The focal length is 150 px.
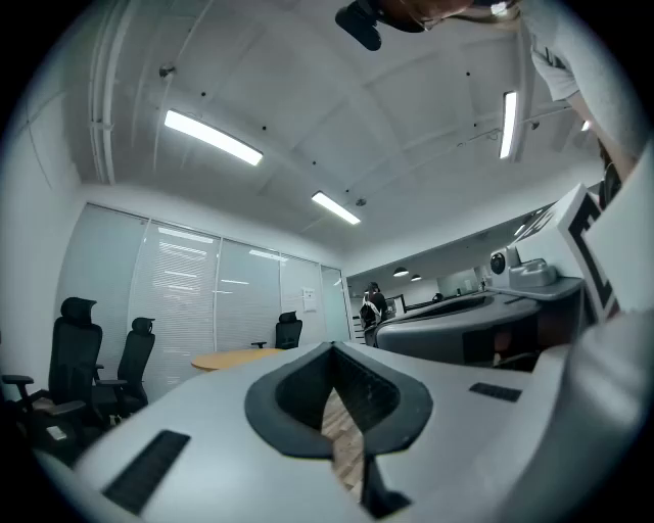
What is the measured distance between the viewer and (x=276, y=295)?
2.54 metres

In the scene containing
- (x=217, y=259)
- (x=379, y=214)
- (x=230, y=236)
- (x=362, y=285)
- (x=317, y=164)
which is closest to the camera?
(x=217, y=259)

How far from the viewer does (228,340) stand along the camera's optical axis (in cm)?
174.0

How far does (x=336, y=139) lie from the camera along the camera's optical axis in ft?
7.31

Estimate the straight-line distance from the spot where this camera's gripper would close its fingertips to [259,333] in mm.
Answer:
2459

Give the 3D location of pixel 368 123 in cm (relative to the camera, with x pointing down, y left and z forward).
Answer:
(-231.6, -66.4, 197.3)

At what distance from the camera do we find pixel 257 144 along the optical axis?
75.55 inches

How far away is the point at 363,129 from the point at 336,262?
3122 mm

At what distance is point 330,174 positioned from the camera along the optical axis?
287.9 centimetres

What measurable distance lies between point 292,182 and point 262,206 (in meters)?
0.80

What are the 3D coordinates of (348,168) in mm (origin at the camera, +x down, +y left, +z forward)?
(-1908, -417, 2776)

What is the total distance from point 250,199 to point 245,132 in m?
1.28

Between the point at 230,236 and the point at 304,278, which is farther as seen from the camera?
the point at 304,278

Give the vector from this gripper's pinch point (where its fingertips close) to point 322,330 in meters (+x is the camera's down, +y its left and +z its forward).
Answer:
(1.343, 0.126, 2.925)

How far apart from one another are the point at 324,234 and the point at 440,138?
11.457 feet

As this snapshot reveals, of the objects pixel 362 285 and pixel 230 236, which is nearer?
pixel 230 236

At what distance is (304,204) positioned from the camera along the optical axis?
341.1cm

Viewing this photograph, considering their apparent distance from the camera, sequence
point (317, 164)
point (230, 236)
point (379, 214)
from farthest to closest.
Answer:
1. point (379, 214)
2. point (317, 164)
3. point (230, 236)

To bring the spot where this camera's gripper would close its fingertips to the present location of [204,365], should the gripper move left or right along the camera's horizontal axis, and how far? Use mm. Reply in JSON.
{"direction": "left", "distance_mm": 991}

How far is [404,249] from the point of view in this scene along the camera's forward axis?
3355mm

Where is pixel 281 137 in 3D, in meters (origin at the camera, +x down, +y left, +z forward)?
(-2.072, 0.764, 2.056)

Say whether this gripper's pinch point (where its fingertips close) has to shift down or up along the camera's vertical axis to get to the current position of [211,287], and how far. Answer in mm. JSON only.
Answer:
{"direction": "down", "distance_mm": 282}

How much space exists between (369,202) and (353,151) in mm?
1704

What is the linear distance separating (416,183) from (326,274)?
319.5 centimetres

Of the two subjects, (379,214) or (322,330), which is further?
(379,214)

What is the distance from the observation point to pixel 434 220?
2.98 metres

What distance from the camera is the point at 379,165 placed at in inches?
108.01
